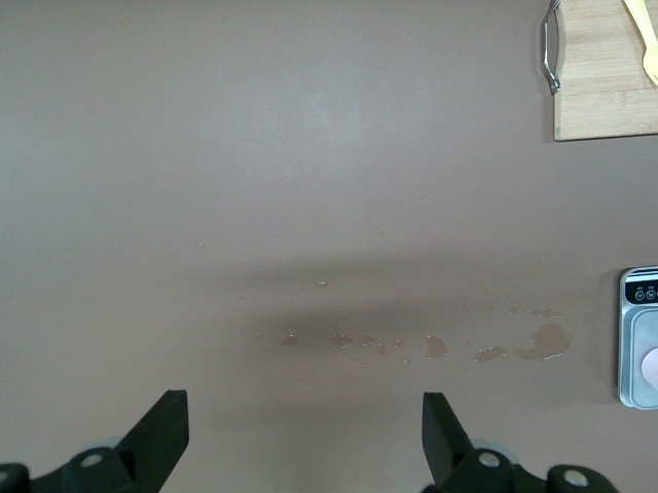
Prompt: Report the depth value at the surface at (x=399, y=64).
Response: Approx. 50.2 centimeters

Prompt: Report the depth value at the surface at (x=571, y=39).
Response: Approx. 49.3 centimeters

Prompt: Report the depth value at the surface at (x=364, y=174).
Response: Approx. 52.5 centimeters

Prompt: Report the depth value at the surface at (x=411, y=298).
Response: Approx. 55.3 centimeters

